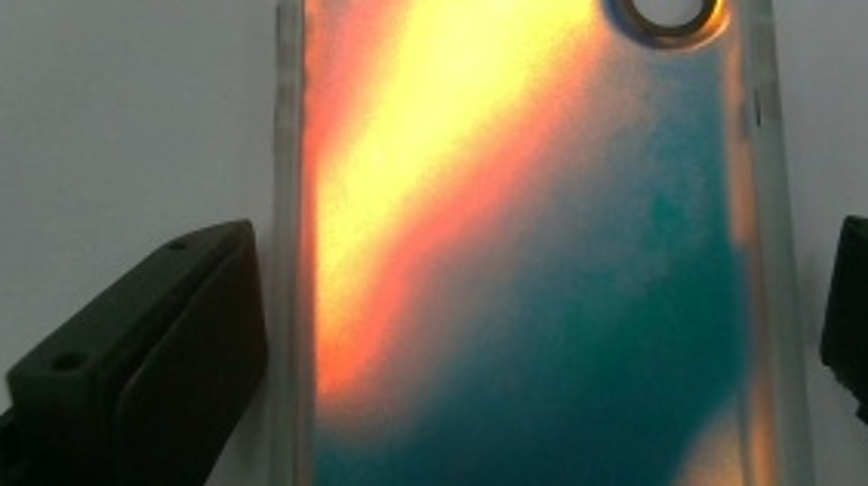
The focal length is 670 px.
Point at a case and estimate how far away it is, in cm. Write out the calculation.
Location: (518, 241)
Opposite edges: (275, 209), (789, 209)
Size in the image = 789 − 275 = 514 px
True size ≈ 8.3 cm
Depth = focal length × true size ÷ size in the image = 670 × 8.3 ÷ 514 = 10.8 cm
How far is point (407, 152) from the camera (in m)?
0.106
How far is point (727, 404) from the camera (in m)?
0.104
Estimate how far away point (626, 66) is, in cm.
11.0
